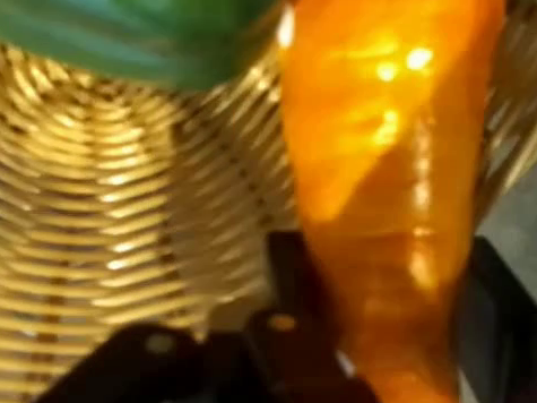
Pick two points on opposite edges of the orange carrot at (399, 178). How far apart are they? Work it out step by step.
Actual span: about 3.2 cm
Edge pixels: (292, 169), (475, 186)
Apparent span = sqrt((475 - 292)^2 + (186 - 169)^2) = 184 px
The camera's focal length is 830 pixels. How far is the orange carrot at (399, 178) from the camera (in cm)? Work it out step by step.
Depth = focal length * actual span / apparent span = 830 * 3.2 / 184 = 14.4 cm
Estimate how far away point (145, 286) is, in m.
0.186
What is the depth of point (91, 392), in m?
0.108
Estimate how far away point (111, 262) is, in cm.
18.8
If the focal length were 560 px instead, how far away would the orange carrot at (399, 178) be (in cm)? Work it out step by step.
Depth = focal length * actual span / apparent span = 560 * 3.2 / 184 = 9.7 cm
